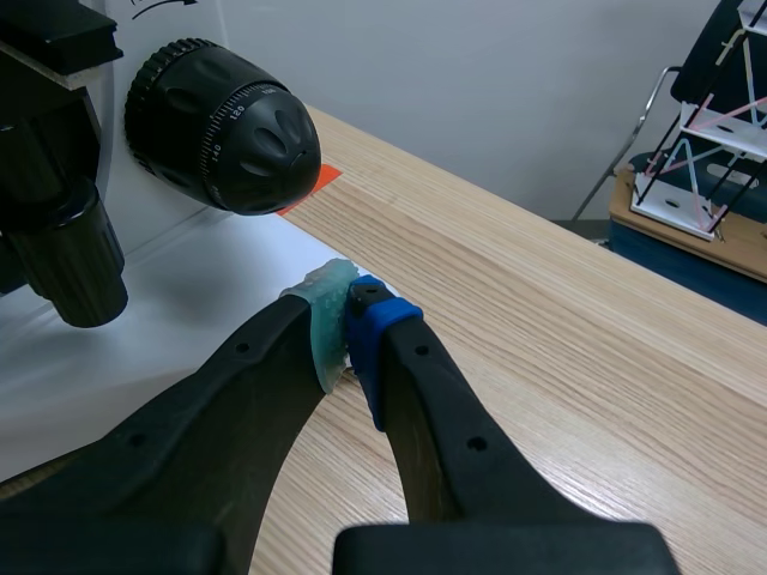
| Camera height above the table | 8.8 inches. |
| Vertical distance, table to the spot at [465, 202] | 0.0 inches. |
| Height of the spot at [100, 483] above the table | 6.3 inches. |
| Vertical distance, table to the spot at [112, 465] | 6.3 inches. |
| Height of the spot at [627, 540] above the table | 7.0 inches. |
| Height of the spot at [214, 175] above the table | 5.0 inches. |
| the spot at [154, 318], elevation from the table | 2.4 inches. |
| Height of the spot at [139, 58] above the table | 5.9 inches. |
